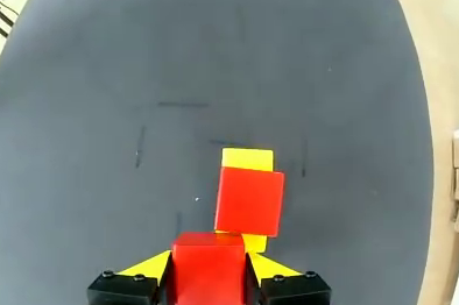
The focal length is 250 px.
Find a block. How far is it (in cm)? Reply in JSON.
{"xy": [251, 193], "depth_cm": 11.2}
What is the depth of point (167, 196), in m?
0.23
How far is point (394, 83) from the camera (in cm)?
23.5
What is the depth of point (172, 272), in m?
0.09
